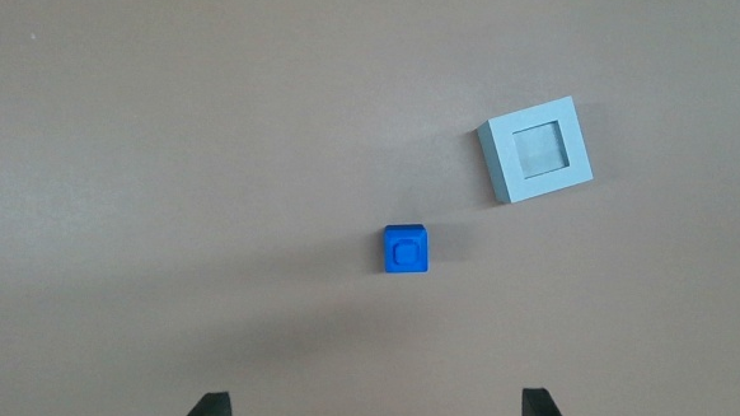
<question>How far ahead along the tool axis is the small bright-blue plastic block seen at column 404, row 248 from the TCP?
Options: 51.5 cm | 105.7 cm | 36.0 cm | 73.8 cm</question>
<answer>36.0 cm</answer>
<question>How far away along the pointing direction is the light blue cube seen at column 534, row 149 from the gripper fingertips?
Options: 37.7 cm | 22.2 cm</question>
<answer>37.7 cm</answer>
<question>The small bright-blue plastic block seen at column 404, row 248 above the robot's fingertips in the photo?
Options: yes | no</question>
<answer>yes</answer>
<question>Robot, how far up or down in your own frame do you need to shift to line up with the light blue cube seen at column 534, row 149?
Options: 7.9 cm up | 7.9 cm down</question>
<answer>7.9 cm up</answer>
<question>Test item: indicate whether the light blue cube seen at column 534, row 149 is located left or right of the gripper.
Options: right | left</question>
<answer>right</answer>
